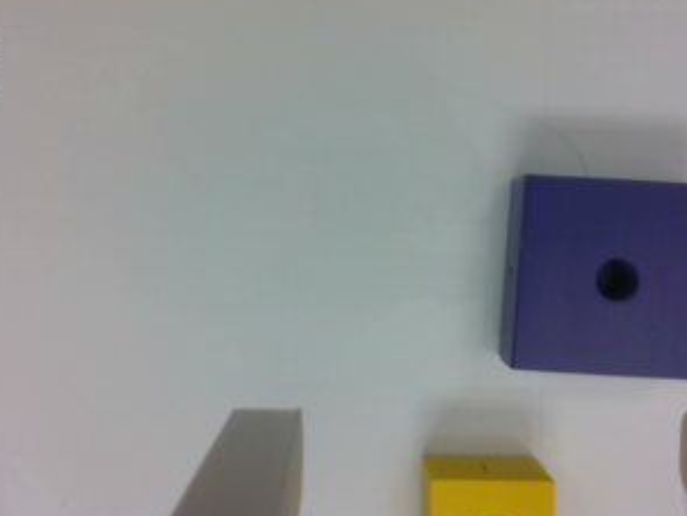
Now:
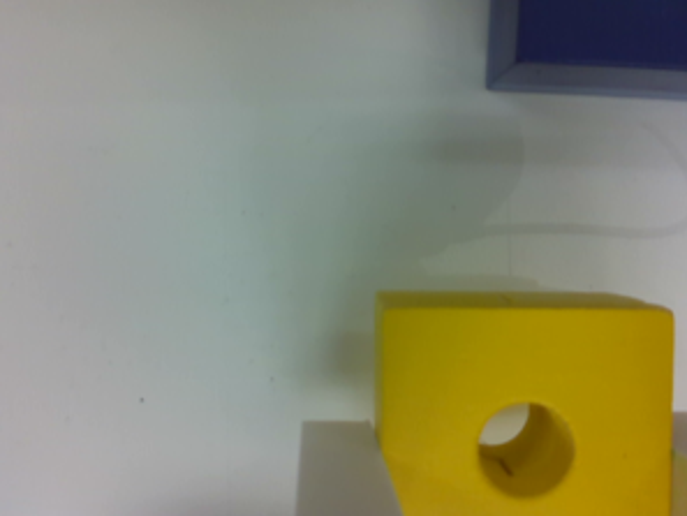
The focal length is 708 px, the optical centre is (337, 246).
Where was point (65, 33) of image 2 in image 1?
[265, 315]
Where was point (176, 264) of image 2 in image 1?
[318, 432]
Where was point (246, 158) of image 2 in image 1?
[355, 378]
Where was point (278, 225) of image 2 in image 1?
[371, 413]
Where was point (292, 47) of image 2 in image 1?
[380, 321]
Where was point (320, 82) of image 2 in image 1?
[394, 339]
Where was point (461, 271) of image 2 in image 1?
[468, 439]
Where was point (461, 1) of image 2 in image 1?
[469, 298]
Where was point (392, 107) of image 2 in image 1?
[432, 353]
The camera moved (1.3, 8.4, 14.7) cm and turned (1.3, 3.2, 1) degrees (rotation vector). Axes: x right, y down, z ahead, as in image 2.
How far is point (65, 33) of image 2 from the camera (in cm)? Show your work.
Same point in image 1: (265, 315)
Lens distortion: small
With the camera's turn undone = (265, 315) rotated by (-1.3, -3.2, -1) degrees = (226, 333)
Shift in y = 333 − 33 = 300 px
Pixels from centre = 333 − 246 = 87 px
Depth = (focal length × move down − pixels from centre × move ahead) / shift = (708 × 8.4 − 87 × 14.7) / 300 = (5947.2 − 1278.9) / 300 = 4668.3 / 300 = 15.6 cm
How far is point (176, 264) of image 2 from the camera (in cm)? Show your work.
Same point in image 1: (318, 432)
Lens distortion: small
With the camera's turn undone = (318, 432) rotated by (-1.3, -3.2, -1) degrees = (282, 451)
Shift in y = 451 − 264 = 187 px
Pixels from centre = 451 − 246 = 205 px
Depth = (focal length × move down − pixels from centre × move ahead) / shift = (708 × 8.4 − 205 × 14.7) / 187 = (5947.2 − 3013.5) / 187 = 2933.7 / 187 = 15.7 cm
